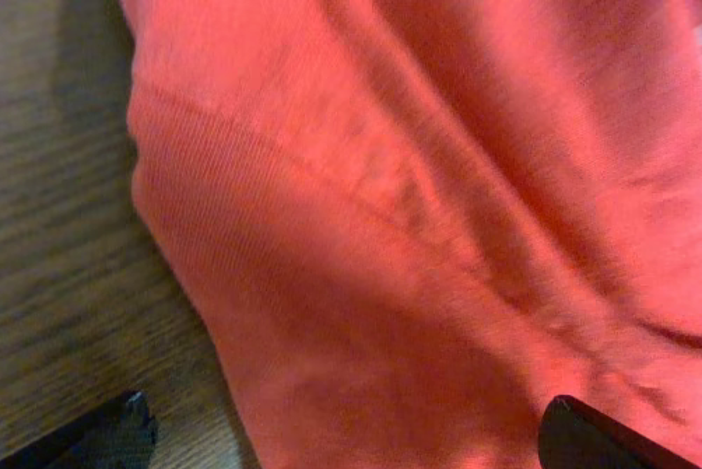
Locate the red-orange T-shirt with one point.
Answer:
<434, 210>
